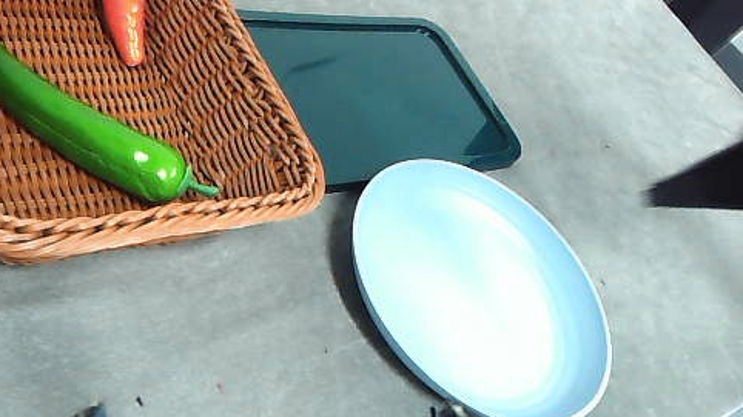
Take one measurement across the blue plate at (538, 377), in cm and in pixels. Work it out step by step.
True size ≈ 19.4 cm
Edges: (368, 185), (591, 408)
Apparent size = √((591 − 368)² + (408 − 185)²) = 315 px
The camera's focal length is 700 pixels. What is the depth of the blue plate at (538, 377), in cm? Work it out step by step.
Depth = focal length × true size ÷ apparent size = 700 × 19.4 ÷ 315 = 43.1 cm
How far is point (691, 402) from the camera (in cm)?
51.8
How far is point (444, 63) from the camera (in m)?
0.613
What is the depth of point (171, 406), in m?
0.339
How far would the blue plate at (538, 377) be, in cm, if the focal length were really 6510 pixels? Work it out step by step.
Depth = focal length × true size ÷ apparent size = 6510 × 19.4 ÷ 315 = 400.9 cm
